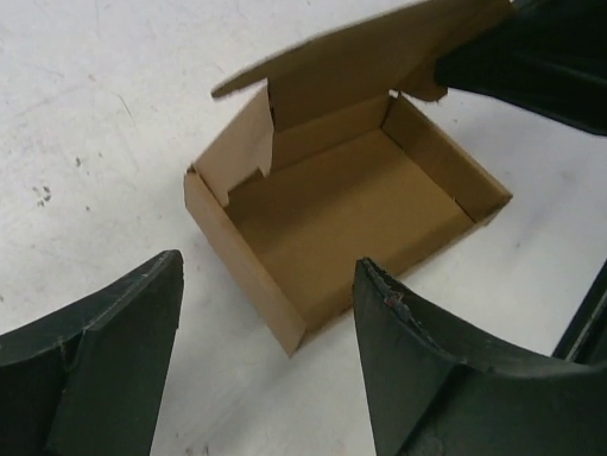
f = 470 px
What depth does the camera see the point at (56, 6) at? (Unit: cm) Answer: About 28.0 cm.
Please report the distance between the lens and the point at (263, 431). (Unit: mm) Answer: It's roughly 227 mm from the lens.
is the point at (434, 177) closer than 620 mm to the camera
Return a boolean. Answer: True
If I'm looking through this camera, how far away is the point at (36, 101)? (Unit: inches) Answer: That's 9.9 in.
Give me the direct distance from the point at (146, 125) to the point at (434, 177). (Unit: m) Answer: My estimate is 0.167 m.
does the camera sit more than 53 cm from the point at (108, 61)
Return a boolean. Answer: False
